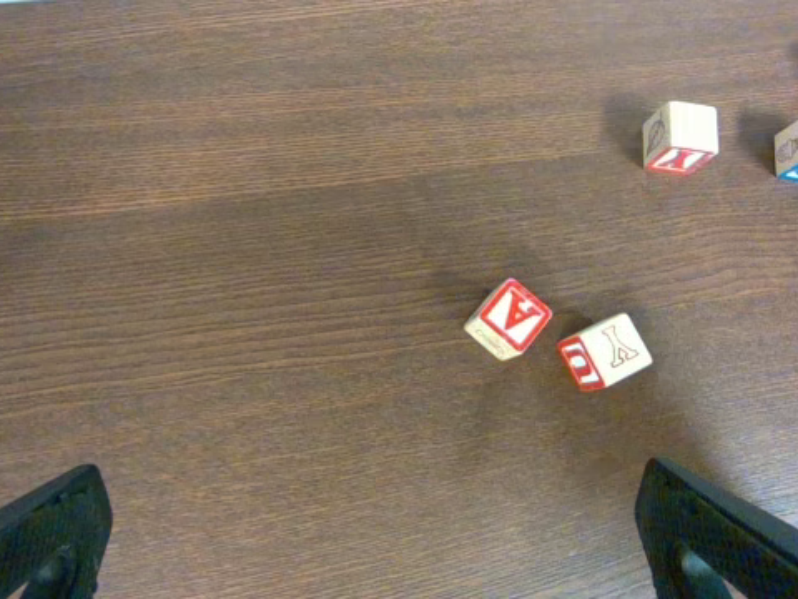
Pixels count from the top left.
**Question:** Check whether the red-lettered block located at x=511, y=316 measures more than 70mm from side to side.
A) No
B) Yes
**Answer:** A) No

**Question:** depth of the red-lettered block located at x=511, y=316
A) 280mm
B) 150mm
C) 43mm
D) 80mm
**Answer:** A) 280mm

